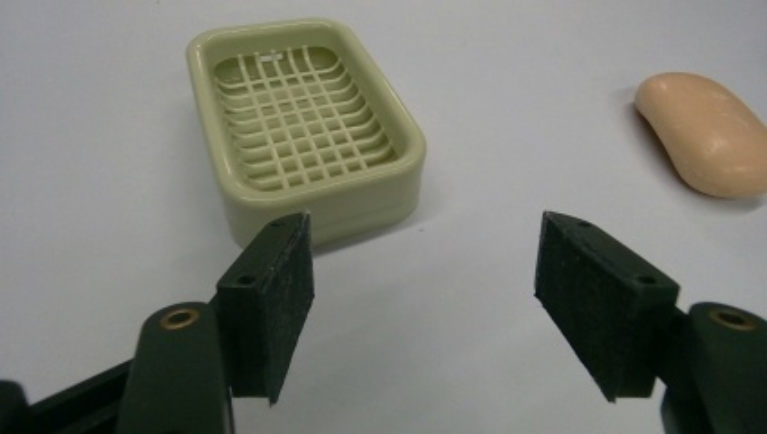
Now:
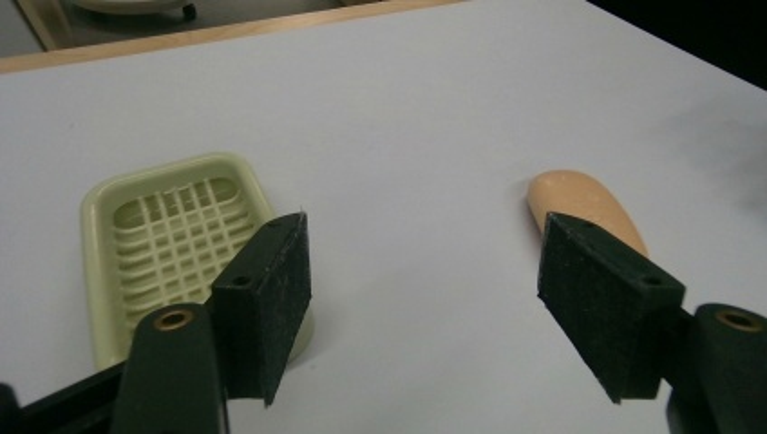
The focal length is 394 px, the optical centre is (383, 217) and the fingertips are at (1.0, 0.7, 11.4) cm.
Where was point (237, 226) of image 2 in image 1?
[345, 104]
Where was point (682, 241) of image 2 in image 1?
out of view
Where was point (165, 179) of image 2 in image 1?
[265, 40]
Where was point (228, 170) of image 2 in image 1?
[330, 40]
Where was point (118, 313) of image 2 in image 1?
[241, 175]
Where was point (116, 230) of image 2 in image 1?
[221, 86]
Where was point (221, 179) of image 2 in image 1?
[320, 49]
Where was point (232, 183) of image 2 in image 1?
[333, 54]
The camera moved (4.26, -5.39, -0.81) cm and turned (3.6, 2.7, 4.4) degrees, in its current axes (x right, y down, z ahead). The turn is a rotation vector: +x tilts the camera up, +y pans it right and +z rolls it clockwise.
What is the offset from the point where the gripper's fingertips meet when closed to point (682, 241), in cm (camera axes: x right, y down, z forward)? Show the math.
Same point in image 1: out of view, so can't triangulate
Estimated depth ~ 25.5 cm
Right of the camera ~ 19.6 cm
Down from the camera ~ 1.6 cm
From the fingertips = (right, down, depth) - fingertips = (19.6, 1.6, 25.5) - (1.0, 0.7, 11.4) = (18.6, 0.9, 14.1) cm
Between the fingers? no
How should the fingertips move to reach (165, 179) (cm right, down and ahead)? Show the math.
Same point in image 1: (265, 40)
Lens distortion: small
Without the rotation = (265, 40) rotated by (-3.6, -2.7, -4.4) degrees = (235, 76)
Disparity in y = 76 - 179 = -103 px
Pixels from centre = 76 - 217 = -141 px
Depth = (focal length * move down - pixels from centre * move ahead) / disparity = (394 * (-5.39) - (-141) * (-0.81)) / (-103) = (-2123.66 - 114.21) / (-103) = -2237.87 / (-103) = 21.7 cm
Right of the camera = (x - centre x) * depth / focal length = (165 - 383) * 21.7 / 394 = -12.0 cm
Down from the camera = (y - centre y) * depth / focal length = (179 - 217) * 21.7 / 394 = -2.1 cm
From the fingertips = (right, down, depth) - fingertips = (-12.0, -2.1, 21.7) - (1.0, 0.7, 11.4) = (-13.0, -2.8, 10.3) cm
Between the fingers? no
